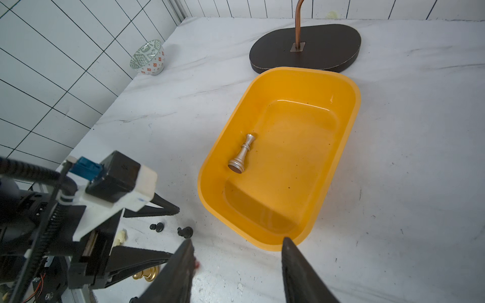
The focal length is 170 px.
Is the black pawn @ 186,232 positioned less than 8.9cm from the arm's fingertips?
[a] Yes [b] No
b
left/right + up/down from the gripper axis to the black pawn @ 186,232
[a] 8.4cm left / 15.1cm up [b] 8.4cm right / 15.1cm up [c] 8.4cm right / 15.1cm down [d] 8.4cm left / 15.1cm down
d
